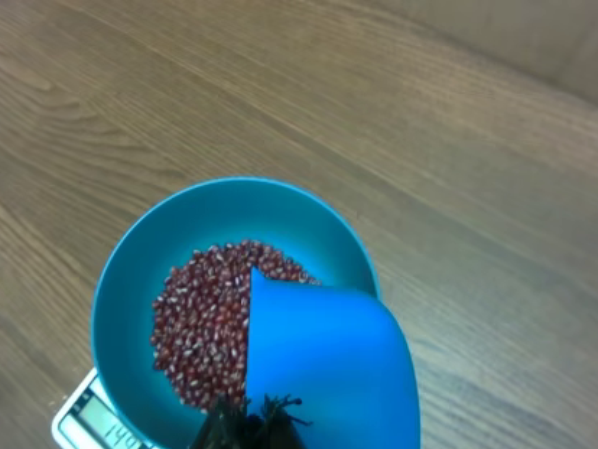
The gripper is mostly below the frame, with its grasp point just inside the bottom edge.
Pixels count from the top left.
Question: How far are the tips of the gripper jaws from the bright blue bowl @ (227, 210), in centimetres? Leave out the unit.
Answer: 23.1

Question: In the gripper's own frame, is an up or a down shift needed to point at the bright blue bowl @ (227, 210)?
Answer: down

